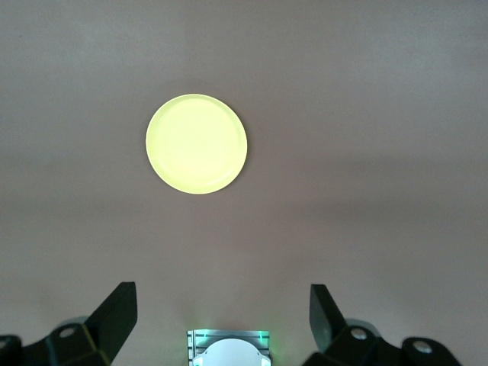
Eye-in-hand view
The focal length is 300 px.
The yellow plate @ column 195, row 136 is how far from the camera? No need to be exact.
21 inches.
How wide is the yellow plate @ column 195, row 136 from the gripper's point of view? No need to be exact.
7 inches.
